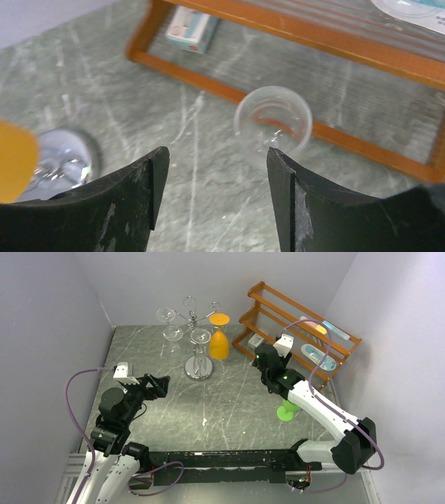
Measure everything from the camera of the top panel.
1. How far do you reckon pixel (348,30) is from the small box at (191,26) in centimeters?
About 23cm
2. I want to know how far pixel (416,31) is from the camera. I need it in centimeters.
About 21cm
3. What distance is the small box at (191,26) from the camera at in centimeters?
About 37cm
4. How far is pixel (436,105) from where the picture was taken in centimeters?
About 32cm
5. which is deeper pixel (107,120) or pixel (348,30)
Pixel (107,120)
